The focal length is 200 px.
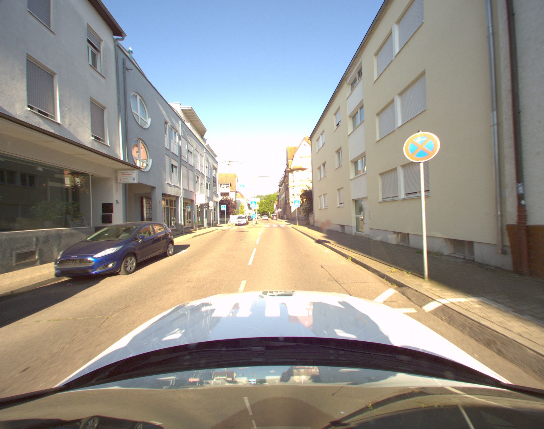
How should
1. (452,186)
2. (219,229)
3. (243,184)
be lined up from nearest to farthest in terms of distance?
(452,186) → (219,229) → (243,184)

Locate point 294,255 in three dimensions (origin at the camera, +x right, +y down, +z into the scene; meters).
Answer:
(0.68, 1.52, 7.52)

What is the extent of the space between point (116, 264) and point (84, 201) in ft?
22.9

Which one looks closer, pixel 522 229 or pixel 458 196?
pixel 522 229

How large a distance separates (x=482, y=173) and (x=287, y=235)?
11055mm

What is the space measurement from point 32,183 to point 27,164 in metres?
3.92

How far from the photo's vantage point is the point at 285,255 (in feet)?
24.2

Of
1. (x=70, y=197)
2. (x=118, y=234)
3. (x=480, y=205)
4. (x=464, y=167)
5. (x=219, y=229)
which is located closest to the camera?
(x=480, y=205)

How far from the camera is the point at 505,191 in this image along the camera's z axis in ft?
14.3

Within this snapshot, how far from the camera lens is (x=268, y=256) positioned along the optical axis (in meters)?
7.22

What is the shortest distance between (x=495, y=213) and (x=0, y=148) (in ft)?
42.4

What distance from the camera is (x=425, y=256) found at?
5.95 m

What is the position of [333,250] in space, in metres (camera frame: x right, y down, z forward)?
(2.37, 1.50, 8.31)

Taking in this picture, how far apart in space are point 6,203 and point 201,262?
5690mm

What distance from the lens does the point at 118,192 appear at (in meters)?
10.6

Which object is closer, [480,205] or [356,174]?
[480,205]

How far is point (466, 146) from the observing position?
528 centimetres

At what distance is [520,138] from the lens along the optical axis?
405 cm

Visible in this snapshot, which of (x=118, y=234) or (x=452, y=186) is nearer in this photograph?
(x=452, y=186)

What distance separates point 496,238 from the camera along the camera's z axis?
14.8 ft

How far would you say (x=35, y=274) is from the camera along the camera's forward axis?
18.3ft

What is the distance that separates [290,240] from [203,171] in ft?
62.5

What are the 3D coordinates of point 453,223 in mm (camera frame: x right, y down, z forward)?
(5002, 295, 5743)
